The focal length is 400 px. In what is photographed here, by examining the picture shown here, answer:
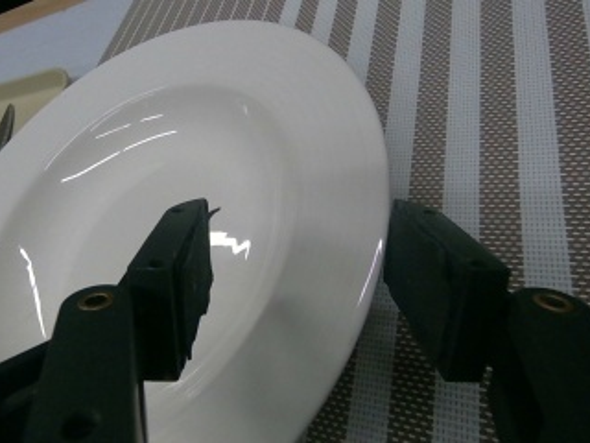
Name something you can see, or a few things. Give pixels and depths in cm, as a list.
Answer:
- plate (153,139): 19.6 cm

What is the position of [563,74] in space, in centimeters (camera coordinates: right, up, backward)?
(9.5, 5.2, -14.9)

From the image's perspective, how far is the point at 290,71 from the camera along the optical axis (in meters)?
0.152

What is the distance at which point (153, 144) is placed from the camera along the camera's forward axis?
19.6 cm

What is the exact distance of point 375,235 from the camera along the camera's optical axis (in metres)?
0.100

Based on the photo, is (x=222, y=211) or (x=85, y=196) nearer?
(x=222, y=211)

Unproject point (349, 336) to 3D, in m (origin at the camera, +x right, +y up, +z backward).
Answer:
(0.013, -0.028, -0.099)

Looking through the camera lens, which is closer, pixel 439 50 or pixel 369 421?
pixel 369 421

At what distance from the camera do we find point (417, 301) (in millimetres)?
86

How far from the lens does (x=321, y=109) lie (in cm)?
13.7

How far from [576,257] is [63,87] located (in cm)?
29.9

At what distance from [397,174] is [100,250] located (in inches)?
5.33

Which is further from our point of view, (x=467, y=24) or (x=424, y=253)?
(x=467, y=24)

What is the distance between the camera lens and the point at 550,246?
0.405 feet

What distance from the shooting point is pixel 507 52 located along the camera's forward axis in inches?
6.36

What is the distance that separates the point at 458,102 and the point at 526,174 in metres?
0.040

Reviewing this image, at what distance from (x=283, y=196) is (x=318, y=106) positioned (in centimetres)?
3.5

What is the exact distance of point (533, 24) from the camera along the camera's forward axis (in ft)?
0.535
